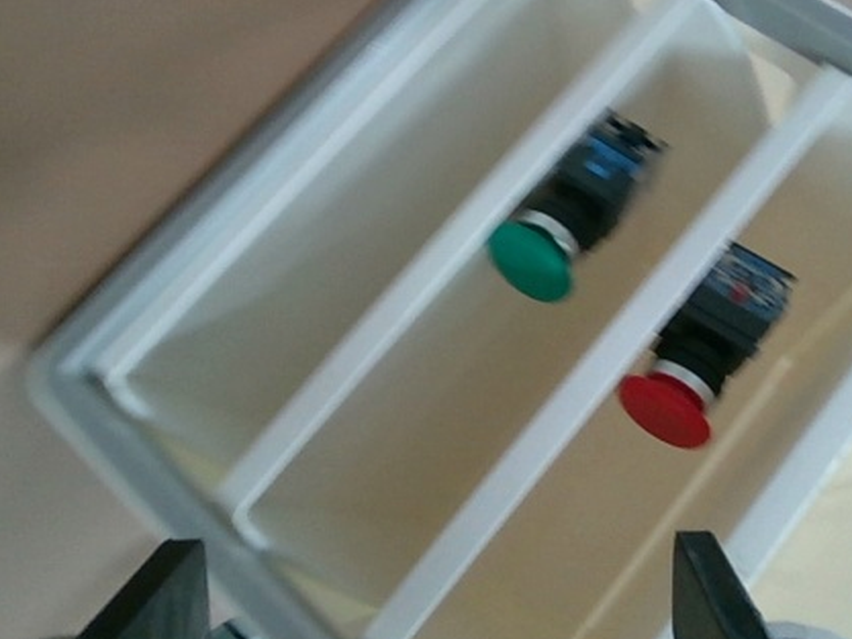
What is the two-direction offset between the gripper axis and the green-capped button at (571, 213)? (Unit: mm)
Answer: right by 39 mm; up by 65 mm
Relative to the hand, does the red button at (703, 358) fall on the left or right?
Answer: right
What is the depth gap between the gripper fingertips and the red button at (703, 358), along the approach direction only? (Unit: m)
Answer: 0.125 m
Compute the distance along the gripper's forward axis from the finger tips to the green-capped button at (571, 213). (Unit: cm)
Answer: 14.2 cm
